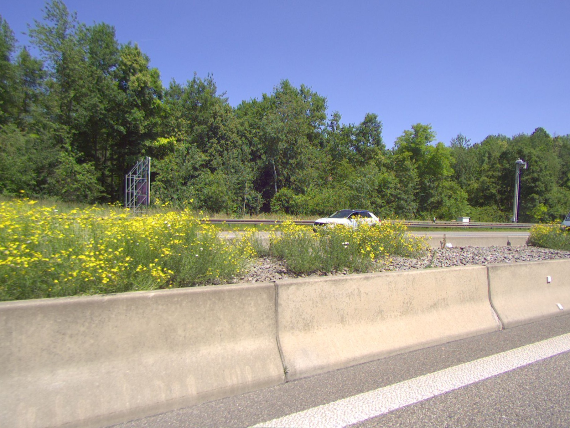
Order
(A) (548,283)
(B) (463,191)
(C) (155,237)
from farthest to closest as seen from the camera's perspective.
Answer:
(B) (463,191) > (A) (548,283) > (C) (155,237)

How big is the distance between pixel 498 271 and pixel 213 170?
1189 inches

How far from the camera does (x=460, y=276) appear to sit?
4.84 meters

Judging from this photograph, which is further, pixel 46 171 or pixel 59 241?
pixel 46 171

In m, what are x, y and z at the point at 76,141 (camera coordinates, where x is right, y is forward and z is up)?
(-20.42, 33.37, 6.82)

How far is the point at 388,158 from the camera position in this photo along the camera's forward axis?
50.4 metres

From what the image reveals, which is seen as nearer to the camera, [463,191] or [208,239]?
[208,239]

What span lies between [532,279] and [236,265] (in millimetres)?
5014

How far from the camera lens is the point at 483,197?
58.3 meters

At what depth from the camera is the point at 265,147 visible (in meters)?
38.5

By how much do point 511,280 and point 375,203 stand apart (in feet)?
135

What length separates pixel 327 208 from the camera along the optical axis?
34.8 meters

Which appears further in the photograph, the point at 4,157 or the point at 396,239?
the point at 4,157

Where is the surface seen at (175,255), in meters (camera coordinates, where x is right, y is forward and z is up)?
(-1.09, 3.41, -0.39)

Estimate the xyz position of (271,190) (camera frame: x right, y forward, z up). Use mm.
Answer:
(-1664, 41386, 2666)

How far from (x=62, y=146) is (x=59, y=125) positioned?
3140 mm

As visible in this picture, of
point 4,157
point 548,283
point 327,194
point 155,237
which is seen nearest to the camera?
point 155,237

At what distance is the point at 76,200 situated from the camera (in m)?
26.5

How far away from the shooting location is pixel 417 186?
5280 cm

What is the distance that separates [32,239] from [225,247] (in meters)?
1.90

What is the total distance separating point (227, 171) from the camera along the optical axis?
3470 cm

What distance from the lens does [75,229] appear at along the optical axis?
10.8ft

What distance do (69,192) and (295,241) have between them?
3489 cm
